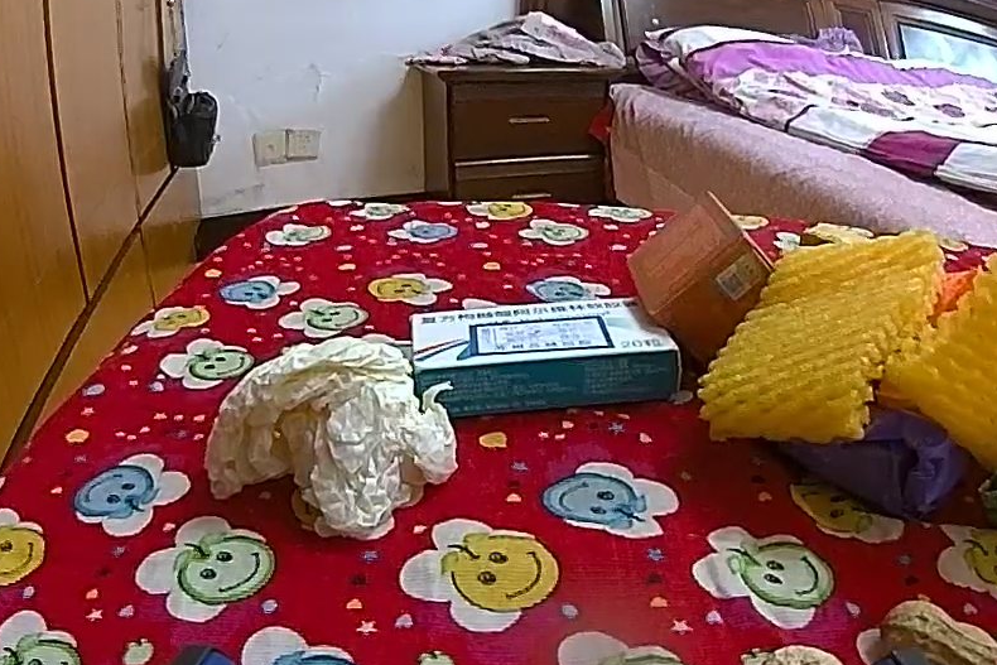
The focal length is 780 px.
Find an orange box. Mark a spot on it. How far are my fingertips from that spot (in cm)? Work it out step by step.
Where the fingertips would meet: pixel (556, 635), depth ~ 13.1 cm
Orange box: pixel (702, 275), depth ~ 26.0 cm
Ahead = object depth - fingertip depth = 26.0 - 13.1 = 12.9 cm
Right of the fingertips ~ 5.0 cm
Down from the fingertips ~ -8.9 cm
Distance = sqrt(ahead**2 + right**2 + down**2) = sqrt(12.9**2 + 5.0**2 + (-8.9)**2) = 16.5 cm
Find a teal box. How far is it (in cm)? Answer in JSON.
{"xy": [544, 360], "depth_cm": 25.2}
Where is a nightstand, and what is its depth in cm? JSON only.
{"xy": [519, 136], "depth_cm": 177.1}
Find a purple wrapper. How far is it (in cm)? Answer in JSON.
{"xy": [885, 464], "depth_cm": 20.5}
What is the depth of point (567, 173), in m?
1.848
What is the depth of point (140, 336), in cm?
30.3
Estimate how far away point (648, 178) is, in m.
1.655
